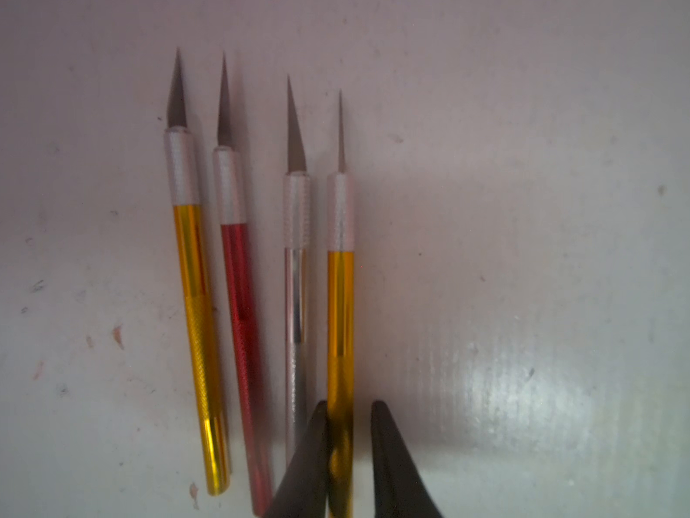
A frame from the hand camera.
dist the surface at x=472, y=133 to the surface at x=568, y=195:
0.030 m
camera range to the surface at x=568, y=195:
0.078 m
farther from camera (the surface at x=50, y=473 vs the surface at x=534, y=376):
The surface at x=50, y=473
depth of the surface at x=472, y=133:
0.079 m
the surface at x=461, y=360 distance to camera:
0.090 m
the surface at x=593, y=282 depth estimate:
0.081 m
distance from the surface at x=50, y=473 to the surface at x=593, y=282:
0.207 m
